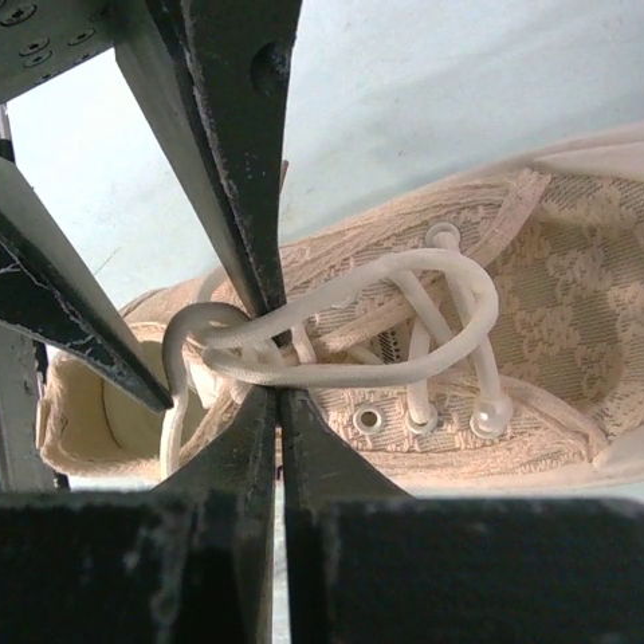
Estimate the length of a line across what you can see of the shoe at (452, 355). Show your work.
True span ≈ 8.6 cm
Opposite edges: (422, 188), (476, 486)
Apparent span = √((476 − 422)² + (486 − 188)²) = 303 px
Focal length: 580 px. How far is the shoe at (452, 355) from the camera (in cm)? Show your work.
Distance from the camera = focal length × true span / apparent span = 580 × 8.6 / 303 = 16.5 cm
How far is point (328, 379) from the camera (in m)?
0.138
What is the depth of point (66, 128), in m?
0.320
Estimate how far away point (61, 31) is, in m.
0.108
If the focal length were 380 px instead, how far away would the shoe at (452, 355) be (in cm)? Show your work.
Distance from the camera = focal length × true span / apparent span = 380 × 8.6 / 303 = 10.8 cm
